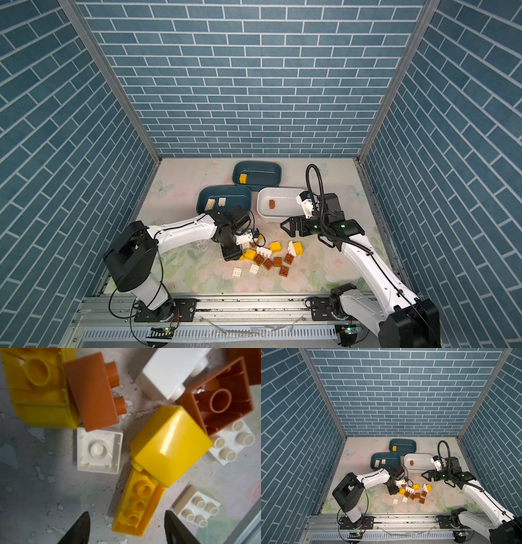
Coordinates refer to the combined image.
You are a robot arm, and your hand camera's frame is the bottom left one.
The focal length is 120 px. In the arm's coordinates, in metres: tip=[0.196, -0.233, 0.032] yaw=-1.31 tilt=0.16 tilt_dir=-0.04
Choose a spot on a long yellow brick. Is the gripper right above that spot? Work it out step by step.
Long yellow brick: pixel (136, 508)
Going straight down, the gripper lands at: (125, 504)
Error right in the picture ~ 0.010 m
Error up in the picture ~ -0.004 m
Picture right, in the arm's axes = (cos(yaw), sin(yaw)) = (cos(-1.31), sin(-1.31)) = (0.258, -0.966)
Picture up, in the arm's axes = (-sin(yaw), cos(yaw)) = (0.966, 0.258)
Move = error right * picture right + error up * picture up = 0.010 * (0.258, -0.966) + (-0.004) * (0.966, 0.258) = (-0.001, -0.011) m
Goal = tip + move = (0.196, -0.233) + (-0.001, -0.011) = (0.195, -0.244) m
Distance to move = sqrt((-0.001)**2 + (-0.011)**2) = 0.011 m
Lined up (within 0.02 m)? 0.011 < 0.02, so yes
